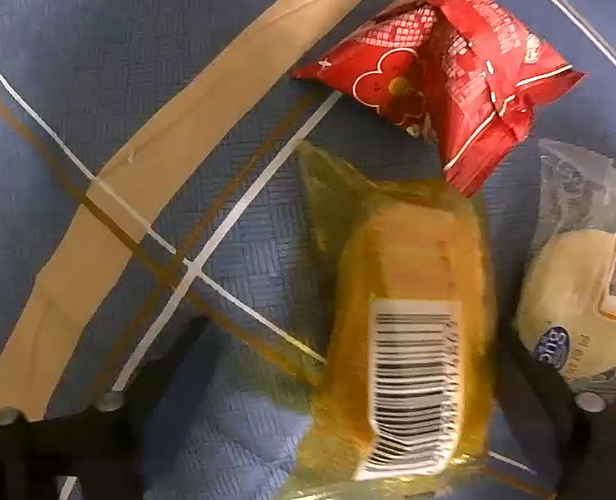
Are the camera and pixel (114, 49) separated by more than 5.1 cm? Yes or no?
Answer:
yes
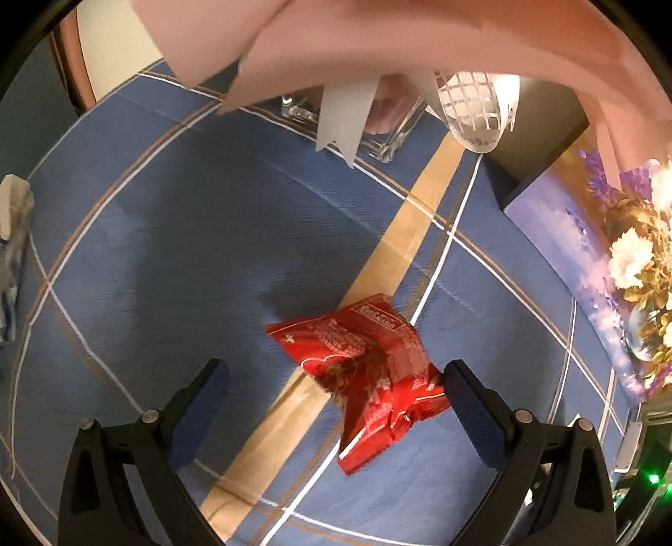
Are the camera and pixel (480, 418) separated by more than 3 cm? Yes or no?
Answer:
yes
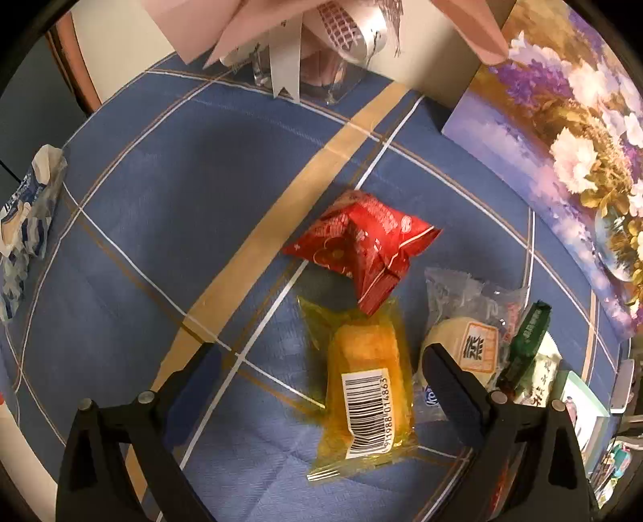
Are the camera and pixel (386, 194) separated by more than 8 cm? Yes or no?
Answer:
yes
